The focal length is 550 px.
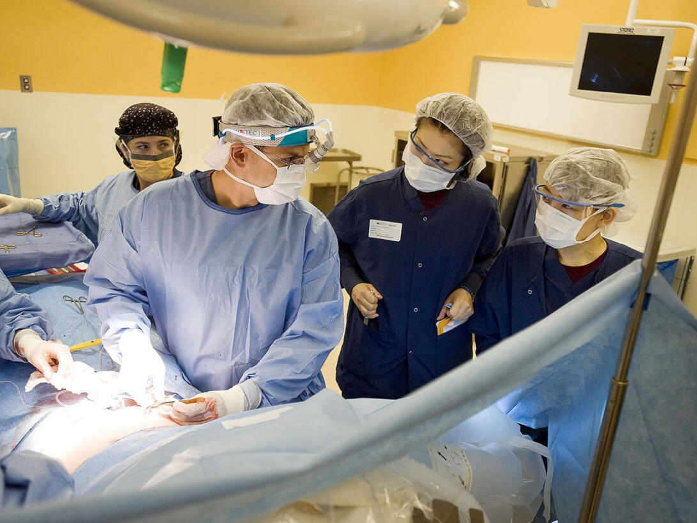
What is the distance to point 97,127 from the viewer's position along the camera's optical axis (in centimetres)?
427

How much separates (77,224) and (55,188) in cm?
191

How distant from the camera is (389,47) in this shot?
0.61 metres

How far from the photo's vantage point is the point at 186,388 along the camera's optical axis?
1.47m

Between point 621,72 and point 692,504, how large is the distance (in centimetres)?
262

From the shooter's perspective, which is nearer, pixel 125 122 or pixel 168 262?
pixel 168 262

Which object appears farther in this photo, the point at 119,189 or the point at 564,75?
the point at 564,75

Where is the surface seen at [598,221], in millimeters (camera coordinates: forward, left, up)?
(1626, -749, 120)

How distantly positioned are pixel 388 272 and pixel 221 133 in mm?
732

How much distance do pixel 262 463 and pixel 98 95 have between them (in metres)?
4.32

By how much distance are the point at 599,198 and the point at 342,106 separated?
405 cm

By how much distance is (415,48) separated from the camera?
4926mm

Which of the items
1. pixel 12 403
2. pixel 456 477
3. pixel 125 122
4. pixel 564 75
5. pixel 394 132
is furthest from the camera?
pixel 394 132

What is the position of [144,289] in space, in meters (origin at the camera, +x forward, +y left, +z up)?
(1.57, 0.58, -0.08)

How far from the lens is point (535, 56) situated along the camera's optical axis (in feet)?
12.5

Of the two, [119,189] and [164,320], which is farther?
[119,189]

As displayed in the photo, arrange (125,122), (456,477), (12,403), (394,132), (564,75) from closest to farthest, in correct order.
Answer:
(456,477) < (12,403) < (125,122) < (564,75) < (394,132)

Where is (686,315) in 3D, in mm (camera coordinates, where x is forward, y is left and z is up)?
(823, -515, -81)

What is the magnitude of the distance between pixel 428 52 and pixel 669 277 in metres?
2.89

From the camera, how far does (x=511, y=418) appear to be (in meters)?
1.10

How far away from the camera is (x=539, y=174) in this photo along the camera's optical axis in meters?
3.60

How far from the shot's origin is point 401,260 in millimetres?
1879

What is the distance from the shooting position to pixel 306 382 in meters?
1.44
